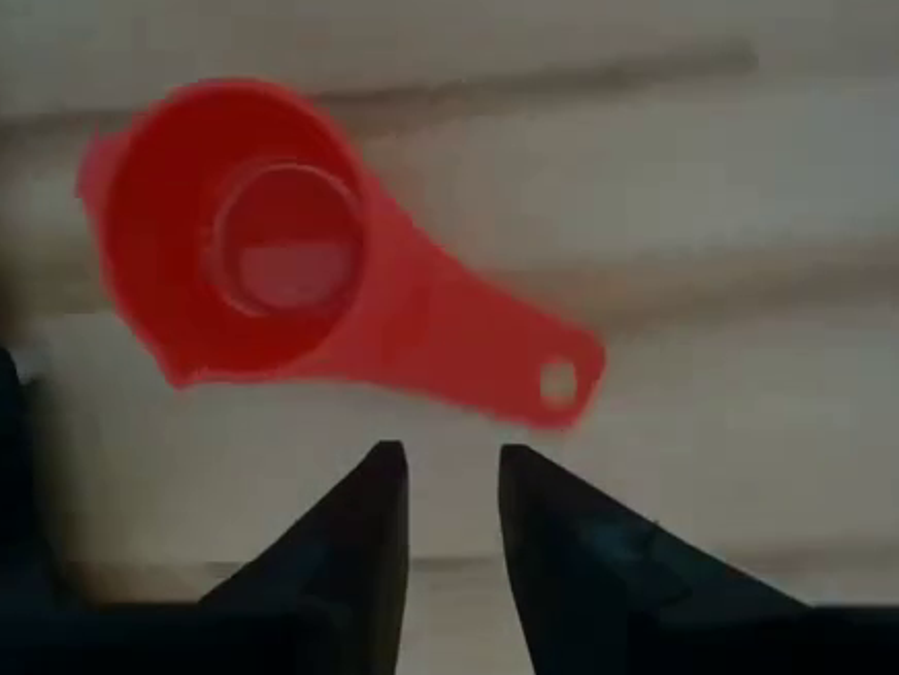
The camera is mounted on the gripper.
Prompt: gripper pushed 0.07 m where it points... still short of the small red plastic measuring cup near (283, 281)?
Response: yep

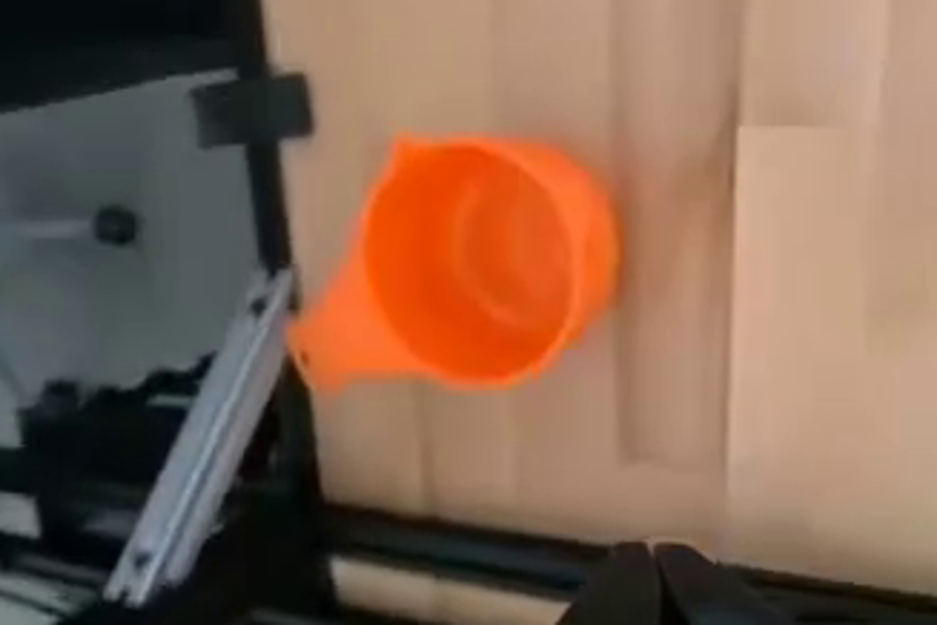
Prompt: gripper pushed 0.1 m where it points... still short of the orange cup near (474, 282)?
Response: yep

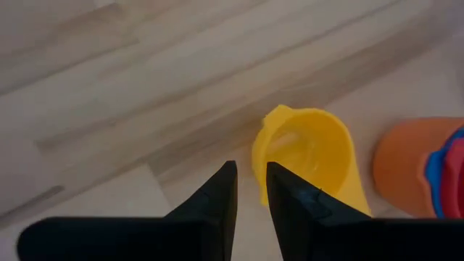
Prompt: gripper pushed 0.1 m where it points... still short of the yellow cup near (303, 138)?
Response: nope

